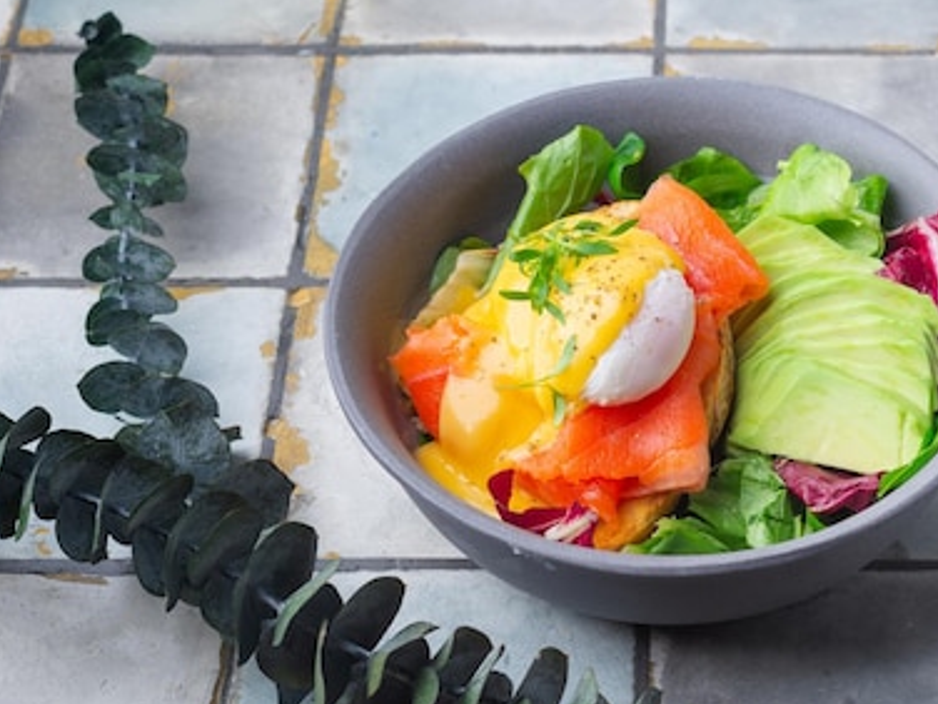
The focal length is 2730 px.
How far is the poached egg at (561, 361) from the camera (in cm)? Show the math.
Endpoints: (420, 452), (687, 264)
True size ≈ 8.3 cm
Size in pixels = √((687 - 420)² + (452 - 264)²) = 327 px
Depth = focal length × true size / size in pixels = 2730 × 8.3 / 327 = 69.3 cm
